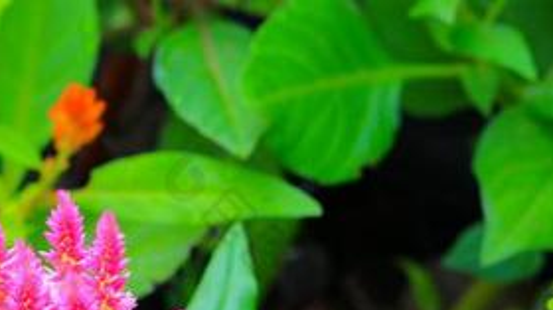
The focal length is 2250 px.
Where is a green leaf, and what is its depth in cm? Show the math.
Location: (190, 190)
Endpoints: (79, 190), (316, 202)
Size in pixels = √((316 - 79)² + (202 - 190)²) = 237 px
Actual size ≈ 8.9 cm
Depth = focal length × actual size / size in pixels = 2250 × 8.9 / 237 = 84.5 cm
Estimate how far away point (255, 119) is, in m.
0.884
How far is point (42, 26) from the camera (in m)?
0.893
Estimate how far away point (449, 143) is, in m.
1.149
